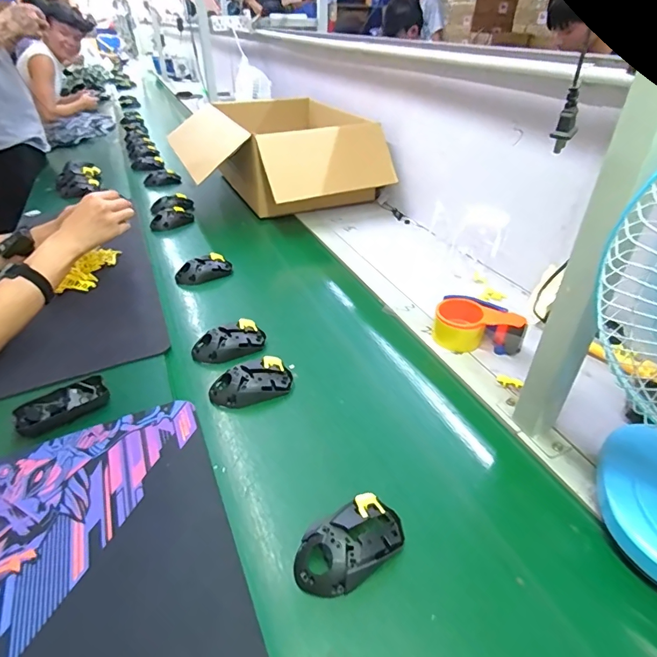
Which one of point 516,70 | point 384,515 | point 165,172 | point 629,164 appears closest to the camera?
point 629,164

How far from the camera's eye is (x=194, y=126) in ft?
4.165

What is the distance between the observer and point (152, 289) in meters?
0.852

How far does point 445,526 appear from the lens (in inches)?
17.83

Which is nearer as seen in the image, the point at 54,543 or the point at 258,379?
the point at 54,543

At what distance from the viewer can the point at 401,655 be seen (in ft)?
1.200

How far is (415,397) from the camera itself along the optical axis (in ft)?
2.041

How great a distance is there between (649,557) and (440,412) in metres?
0.261

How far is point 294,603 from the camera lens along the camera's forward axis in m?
0.395

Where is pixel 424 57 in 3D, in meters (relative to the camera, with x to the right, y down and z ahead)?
(0.213, -0.603, 0.951)

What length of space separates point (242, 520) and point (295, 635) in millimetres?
122

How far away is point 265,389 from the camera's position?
59.9 cm

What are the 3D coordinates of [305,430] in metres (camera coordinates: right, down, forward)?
(-0.031, 0.135, 0.567)

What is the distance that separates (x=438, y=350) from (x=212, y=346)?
0.362 m

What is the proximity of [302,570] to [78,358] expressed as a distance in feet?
1.590

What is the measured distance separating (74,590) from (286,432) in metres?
0.268

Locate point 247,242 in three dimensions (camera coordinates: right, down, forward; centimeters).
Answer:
(-21.3, -22.6, 112.6)

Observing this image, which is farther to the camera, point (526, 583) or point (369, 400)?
point (369, 400)

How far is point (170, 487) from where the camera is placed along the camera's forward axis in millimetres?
480

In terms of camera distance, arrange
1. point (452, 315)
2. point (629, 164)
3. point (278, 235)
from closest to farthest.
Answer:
point (629, 164)
point (452, 315)
point (278, 235)

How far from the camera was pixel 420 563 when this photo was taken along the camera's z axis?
1.398 feet

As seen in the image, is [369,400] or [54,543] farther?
[369,400]

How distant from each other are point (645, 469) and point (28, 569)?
636 mm
